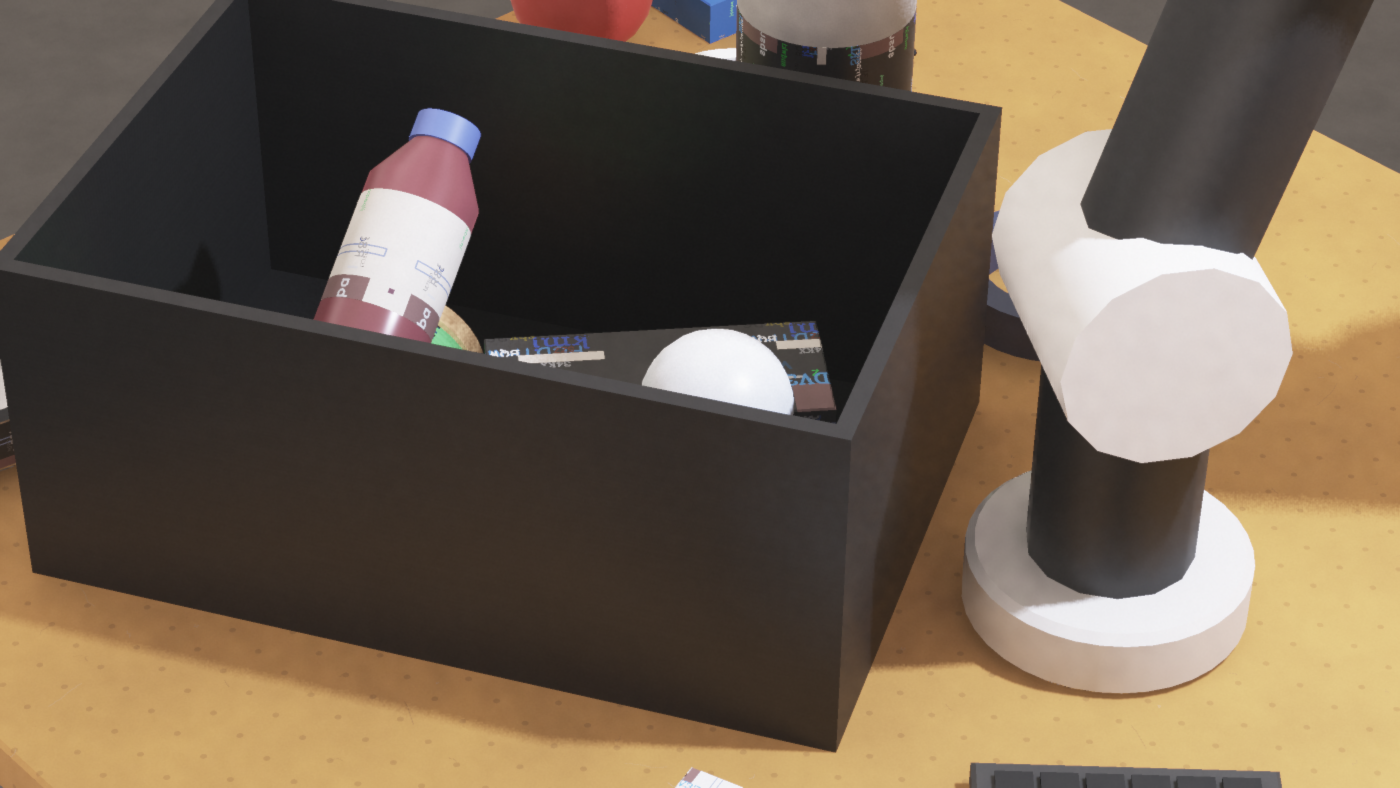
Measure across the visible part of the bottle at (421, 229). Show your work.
True span ≈ 5.2 cm
Opposite edges: (356, 206), (466, 246)
Span in pixels = √((466 − 356)² + (246 − 206)²) = 117 px
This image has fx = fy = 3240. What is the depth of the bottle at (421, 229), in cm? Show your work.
Distance = focal length × true span ÷ span in pixels = 3240 × 5.2 ÷ 117 = 144.0 cm
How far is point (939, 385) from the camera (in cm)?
146.2
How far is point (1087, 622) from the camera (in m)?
1.402
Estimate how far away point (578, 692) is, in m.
1.413
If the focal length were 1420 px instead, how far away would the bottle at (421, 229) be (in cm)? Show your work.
Distance = focal length × true span ÷ span in pixels = 1420 × 5.2 ÷ 117 = 63.1 cm
